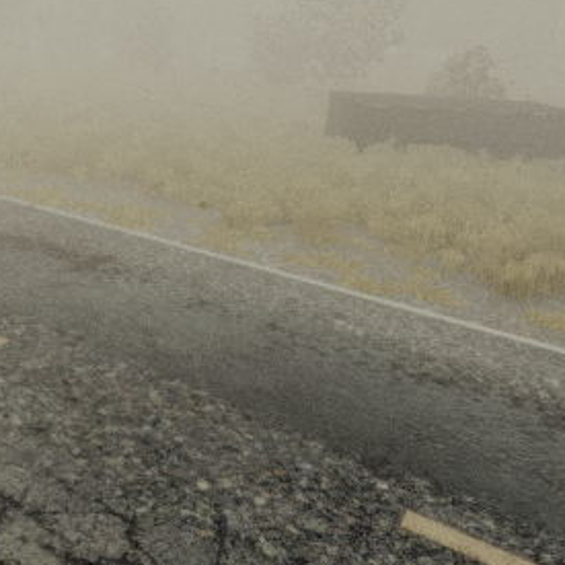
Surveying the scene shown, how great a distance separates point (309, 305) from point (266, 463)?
2.98 metres

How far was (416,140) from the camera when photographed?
1658 cm

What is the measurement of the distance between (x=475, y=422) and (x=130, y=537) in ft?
9.83

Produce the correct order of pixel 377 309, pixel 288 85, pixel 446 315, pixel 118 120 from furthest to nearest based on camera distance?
pixel 288 85
pixel 118 120
pixel 446 315
pixel 377 309

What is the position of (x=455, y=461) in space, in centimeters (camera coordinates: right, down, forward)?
(116, 125, 507)

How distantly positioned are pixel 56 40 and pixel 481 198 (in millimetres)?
27333

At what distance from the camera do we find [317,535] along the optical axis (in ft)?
13.5

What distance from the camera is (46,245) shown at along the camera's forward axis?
794cm

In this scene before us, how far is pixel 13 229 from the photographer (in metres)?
8.36

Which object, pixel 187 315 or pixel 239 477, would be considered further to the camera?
pixel 187 315

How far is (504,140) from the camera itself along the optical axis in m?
17.1

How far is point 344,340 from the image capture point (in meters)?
6.69

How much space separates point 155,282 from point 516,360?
12.2ft

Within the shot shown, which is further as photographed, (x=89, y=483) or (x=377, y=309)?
(x=377, y=309)

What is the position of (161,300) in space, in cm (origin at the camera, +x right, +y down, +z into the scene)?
(-131, 19, 687)

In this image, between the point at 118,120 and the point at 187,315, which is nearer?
the point at 187,315

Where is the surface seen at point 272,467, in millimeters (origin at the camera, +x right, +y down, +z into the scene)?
(-106, 1250, 4614)

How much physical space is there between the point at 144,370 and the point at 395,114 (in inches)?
485

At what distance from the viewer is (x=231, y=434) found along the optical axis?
4873mm

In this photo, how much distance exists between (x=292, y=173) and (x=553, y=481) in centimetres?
858

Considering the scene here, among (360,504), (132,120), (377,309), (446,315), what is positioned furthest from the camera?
(132,120)

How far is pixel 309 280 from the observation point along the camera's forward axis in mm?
8239

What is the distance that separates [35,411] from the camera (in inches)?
185
